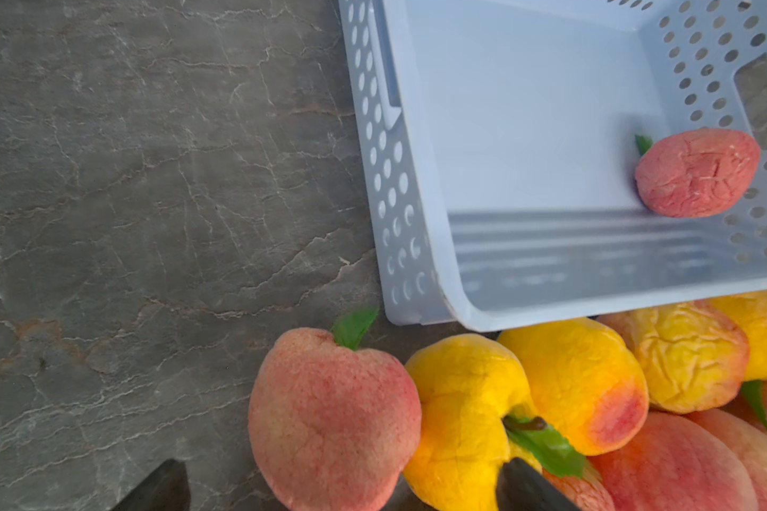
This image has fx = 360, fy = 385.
[request] The gripper tips — how far from the leaf at [349, 340] in millimetres? A rough figure will do. Answer in JSON.
[reply] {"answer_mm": 59}
[request] The gripper tips — how far from the fuzzy pink peach at [335, 411] in millimetres? A rough figure will do. Answer in JSON.
[reply] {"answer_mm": 29}
[request] The gripper tips — how far from the basket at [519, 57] in millimetres? A rough figure will do. Answer in JSON.
[reply] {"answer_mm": 318}
